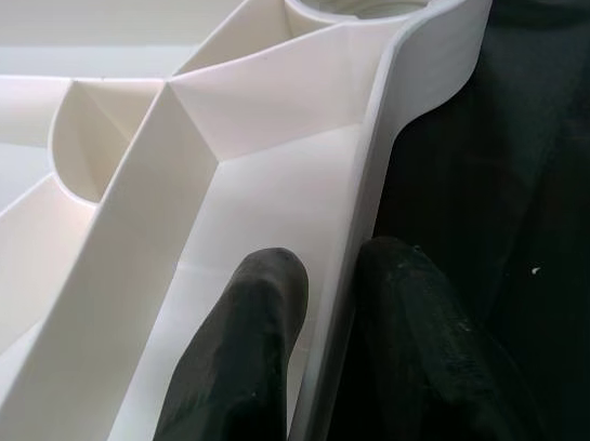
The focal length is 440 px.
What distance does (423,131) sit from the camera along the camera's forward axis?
136mm

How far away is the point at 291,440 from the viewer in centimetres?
7.0

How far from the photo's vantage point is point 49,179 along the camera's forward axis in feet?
0.452

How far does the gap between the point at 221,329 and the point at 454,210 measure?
0.079 metres

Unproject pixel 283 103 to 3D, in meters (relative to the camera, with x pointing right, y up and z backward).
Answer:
(-0.004, 0.037, -0.138)

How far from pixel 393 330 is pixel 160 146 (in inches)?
3.82

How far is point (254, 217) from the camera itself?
0.453ft

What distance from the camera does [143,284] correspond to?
125 mm

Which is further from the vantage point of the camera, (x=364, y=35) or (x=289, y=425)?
(x=364, y=35)

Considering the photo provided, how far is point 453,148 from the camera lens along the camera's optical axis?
131mm

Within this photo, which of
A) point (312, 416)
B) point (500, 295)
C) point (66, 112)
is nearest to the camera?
point (312, 416)

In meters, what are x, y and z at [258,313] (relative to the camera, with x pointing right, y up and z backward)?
(-0.006, -0.014, -0.067)

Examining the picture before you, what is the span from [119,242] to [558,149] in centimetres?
12.3

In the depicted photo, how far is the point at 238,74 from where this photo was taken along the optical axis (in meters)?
0.132

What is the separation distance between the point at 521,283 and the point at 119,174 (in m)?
0.108

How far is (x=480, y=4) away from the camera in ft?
0.400

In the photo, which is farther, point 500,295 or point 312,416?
point 500,295

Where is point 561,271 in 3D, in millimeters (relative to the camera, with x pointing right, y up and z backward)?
(63, -12, -105)

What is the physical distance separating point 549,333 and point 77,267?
0.111 m

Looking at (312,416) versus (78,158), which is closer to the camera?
(312,416)

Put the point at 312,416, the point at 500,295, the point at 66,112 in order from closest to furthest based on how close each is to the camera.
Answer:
the point at 312,416 → the point at 500,295 → the point at 66,112

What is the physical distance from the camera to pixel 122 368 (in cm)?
11.9

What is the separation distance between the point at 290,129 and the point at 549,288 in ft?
0.287
